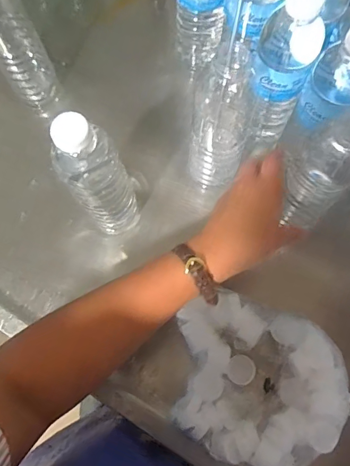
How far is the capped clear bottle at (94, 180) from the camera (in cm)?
43.4
